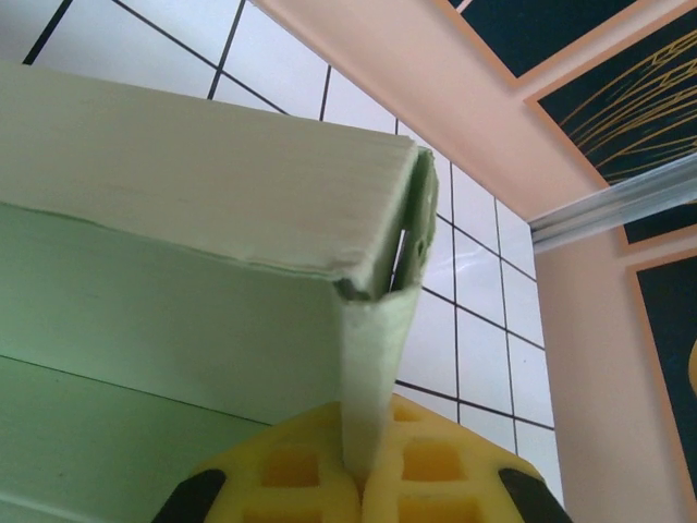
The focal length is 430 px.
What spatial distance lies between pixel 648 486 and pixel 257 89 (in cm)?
58.8

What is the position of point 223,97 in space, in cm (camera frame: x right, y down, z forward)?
(-9.7, -13.1, 33.4)

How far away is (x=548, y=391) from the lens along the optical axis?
1.766 feet

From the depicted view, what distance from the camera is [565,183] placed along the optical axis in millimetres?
616

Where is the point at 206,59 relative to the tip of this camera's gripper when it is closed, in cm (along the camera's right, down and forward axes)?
(-11.3, -19.6, 24.1)

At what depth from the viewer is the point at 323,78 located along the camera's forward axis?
1.395 feet

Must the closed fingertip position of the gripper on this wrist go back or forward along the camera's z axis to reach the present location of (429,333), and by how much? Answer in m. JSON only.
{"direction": "forward", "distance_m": 0.321}

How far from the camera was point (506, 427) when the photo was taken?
45.4 centimetres

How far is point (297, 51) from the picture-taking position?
411 millimetres

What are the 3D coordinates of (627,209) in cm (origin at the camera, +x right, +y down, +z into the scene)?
(39.9, -8.0, 60.8)

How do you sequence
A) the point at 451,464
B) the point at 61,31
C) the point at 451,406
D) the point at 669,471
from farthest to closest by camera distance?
1. the point at 669,471
2. the point at 451,406
3. the point at 61,31
4. the point at 451,464

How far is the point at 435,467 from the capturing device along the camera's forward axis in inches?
2.78

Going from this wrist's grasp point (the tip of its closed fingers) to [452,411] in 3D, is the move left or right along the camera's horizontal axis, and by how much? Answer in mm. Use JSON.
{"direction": "right", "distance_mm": 96}

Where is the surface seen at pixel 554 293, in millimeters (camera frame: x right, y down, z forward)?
(316, 42, 654)

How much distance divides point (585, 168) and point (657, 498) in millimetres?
408

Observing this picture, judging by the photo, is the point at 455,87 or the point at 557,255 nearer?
the point at 455,87

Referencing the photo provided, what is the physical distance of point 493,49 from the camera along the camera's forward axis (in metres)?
0.447

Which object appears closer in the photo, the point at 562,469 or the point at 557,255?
the point at 562,469

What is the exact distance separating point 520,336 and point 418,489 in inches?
20.46

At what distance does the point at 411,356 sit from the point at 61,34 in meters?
0.347

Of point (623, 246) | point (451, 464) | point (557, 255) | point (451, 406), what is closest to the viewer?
point (451, 464)

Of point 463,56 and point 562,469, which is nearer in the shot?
point 463,56

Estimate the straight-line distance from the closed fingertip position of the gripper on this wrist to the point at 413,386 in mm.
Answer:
298

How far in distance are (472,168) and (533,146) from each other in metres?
0.081

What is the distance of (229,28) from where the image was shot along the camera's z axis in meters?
0.360

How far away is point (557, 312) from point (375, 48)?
452 mm

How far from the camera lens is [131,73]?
0.286 meters
